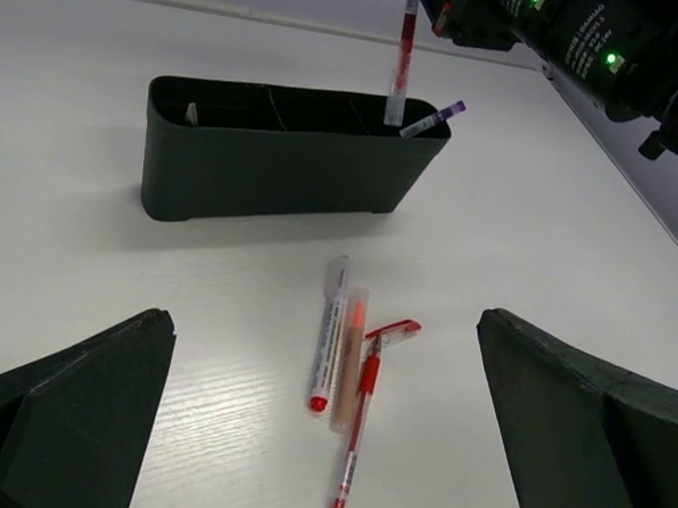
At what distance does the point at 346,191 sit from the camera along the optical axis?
0.440m

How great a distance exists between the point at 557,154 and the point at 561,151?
1.6 centimetres

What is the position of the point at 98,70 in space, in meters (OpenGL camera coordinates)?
(-0.215, 0.164, -0.466)

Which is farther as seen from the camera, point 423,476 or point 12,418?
point 423,476

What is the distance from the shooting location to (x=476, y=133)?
2.133ft

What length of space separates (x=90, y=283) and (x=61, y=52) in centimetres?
24.7

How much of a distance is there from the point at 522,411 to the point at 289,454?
236 mm

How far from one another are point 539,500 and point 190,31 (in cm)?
56.9

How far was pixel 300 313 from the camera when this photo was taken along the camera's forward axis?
388 mm

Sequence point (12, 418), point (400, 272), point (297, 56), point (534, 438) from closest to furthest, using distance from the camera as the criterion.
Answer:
point (12, 418) → point (534, 438) → point (400, 272) → point (297, 56)

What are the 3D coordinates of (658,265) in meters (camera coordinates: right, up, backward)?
(0.390, -0.015, -0.624)

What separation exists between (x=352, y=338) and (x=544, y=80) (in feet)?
2.134

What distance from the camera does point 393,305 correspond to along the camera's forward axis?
42.7 centimetres

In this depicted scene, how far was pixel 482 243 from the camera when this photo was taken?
521 millimetres

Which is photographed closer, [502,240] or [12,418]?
[12,418]

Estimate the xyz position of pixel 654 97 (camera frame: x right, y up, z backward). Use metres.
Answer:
(0.148, 0.073, -0.240)

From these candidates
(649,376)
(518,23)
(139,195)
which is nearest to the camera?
(518,23)

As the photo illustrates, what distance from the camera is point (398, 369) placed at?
390 mm

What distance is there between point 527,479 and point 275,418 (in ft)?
0.789

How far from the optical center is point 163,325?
0.478 feet

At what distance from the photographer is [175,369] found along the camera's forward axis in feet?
1.076

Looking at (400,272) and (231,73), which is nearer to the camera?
(400,272)

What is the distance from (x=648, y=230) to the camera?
667 millimetres
